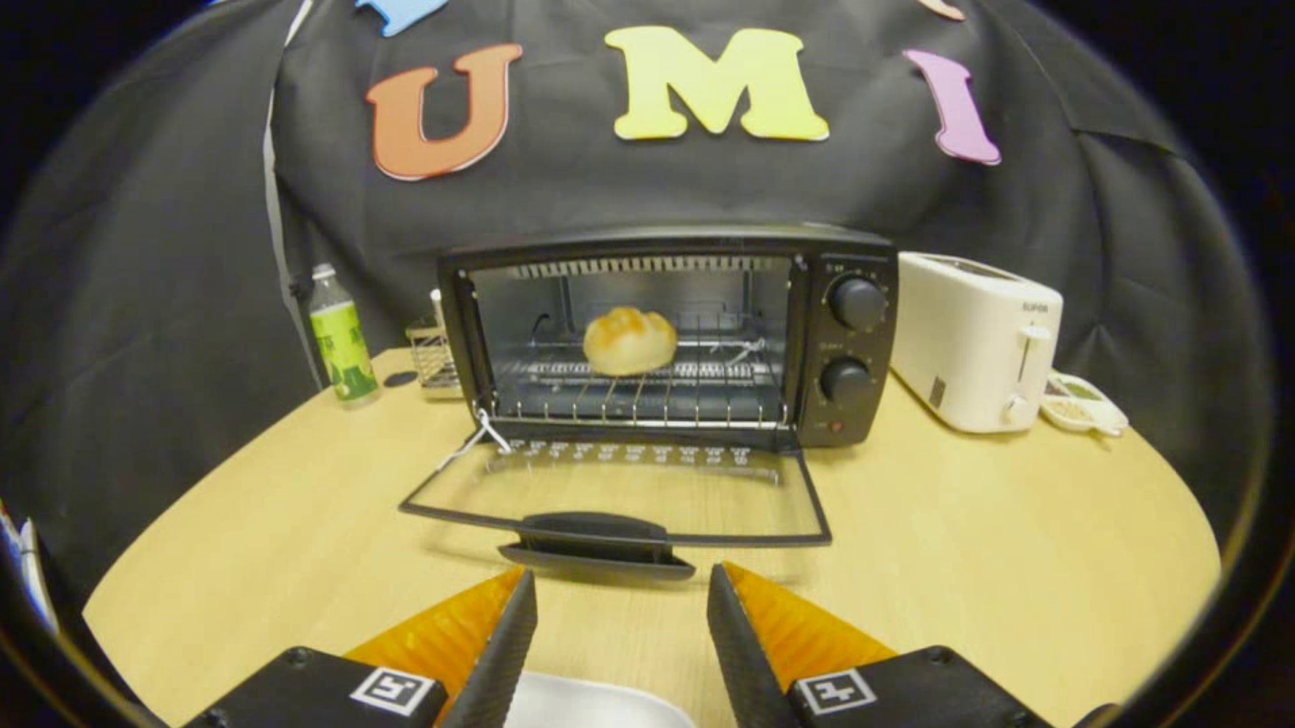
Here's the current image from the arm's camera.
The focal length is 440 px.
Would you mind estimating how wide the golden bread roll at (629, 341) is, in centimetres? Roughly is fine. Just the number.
7

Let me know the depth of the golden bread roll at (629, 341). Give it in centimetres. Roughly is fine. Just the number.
33

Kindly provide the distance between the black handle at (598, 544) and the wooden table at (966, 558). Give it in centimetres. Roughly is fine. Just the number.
23

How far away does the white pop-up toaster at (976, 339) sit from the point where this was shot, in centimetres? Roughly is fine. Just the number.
28

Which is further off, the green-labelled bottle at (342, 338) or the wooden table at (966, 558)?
green-labelled bottle

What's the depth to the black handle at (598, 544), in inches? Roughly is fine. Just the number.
9

